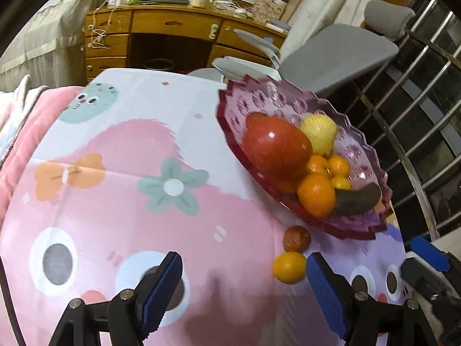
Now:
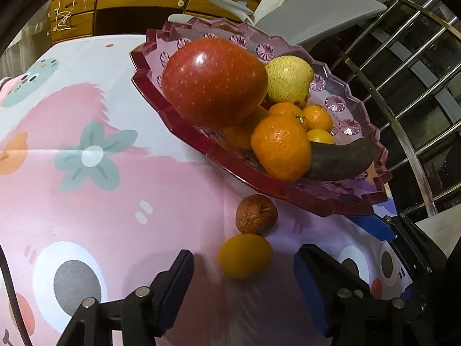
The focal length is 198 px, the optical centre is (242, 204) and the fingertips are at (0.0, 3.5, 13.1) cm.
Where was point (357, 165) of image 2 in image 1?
[366, 205]
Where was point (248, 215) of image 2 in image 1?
[293, 239]
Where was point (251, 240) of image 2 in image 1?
[295, 256]
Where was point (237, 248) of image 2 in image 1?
[285, 262]
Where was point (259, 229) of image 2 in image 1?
[299, 249]
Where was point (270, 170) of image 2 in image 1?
[309, 210]
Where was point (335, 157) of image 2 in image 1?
[351, 199]
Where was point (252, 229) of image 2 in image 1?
[295, 249]
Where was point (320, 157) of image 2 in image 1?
[340, 200]
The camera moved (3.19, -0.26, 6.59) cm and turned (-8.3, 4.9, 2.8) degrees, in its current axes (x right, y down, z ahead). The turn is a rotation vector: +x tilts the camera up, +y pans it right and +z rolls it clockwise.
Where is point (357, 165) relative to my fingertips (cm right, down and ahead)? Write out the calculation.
Match in image 1: (366, 205)
Lens distortion: too large to triangulate
Depth by eye ~ 14.9 cm
Right of the camera ~ 10.1 cm
Down from the camera ~ -3.4 cm
From the fingertips = (right, down, depth) - fingertips = (10.1, -3.4, 14.9) - (0.0, 3.5, 13.1) = (10.1, -6.9, 1.8) cm
Would the fingertips close on that exact spot? no
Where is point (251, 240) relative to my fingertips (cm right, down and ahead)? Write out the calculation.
Match in image 1: (295, 256)
Lens distortion: too large to triangulate
Depth by eye ~ 12.5 cm
Right of the camera = (x - centre x) * depth / focal length = (251 - 242) * 12.5 / 198 = 0.6 cm
Down from the camera = (y - centre y) * depth / focal length = (240 - 204) * 12.5 / 198 = 2.3 cm
From the fingertips = (right, down, depth) - fingertips = (0.6, 2.3, 12.5) - (0.0, 3.5, 13.1) = (0.6, -1.2, -0.6) cm
Would the fingertips close on that exact spot? maybe
